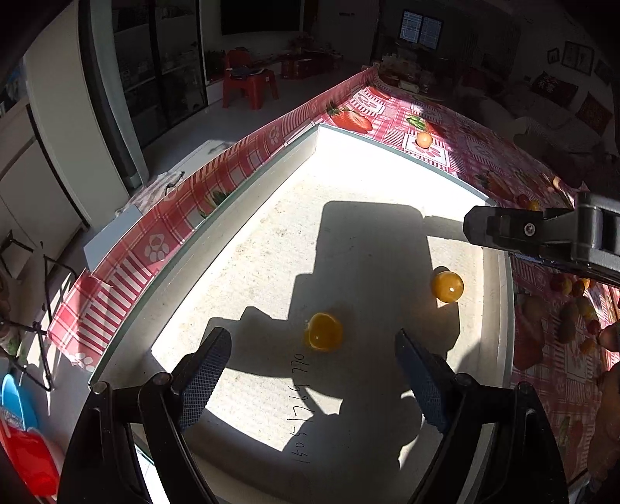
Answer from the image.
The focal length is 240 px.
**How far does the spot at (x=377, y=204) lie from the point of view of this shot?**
202 millimetres

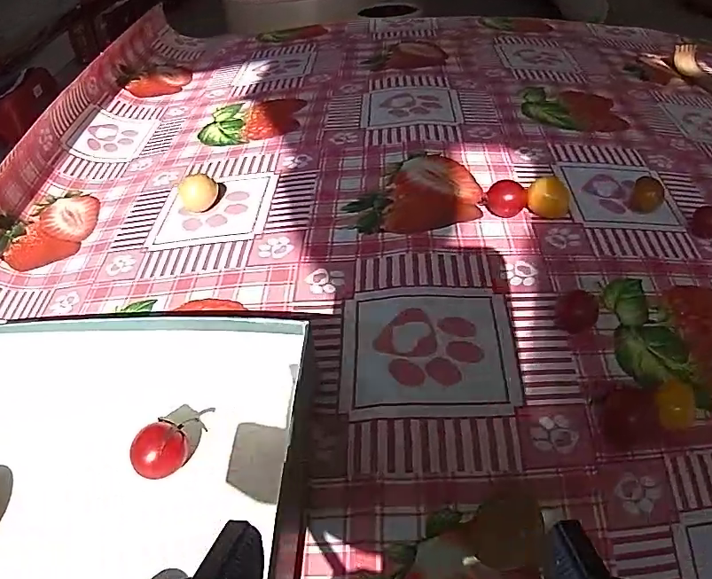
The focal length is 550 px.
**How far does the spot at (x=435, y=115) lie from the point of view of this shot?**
391 millimetres

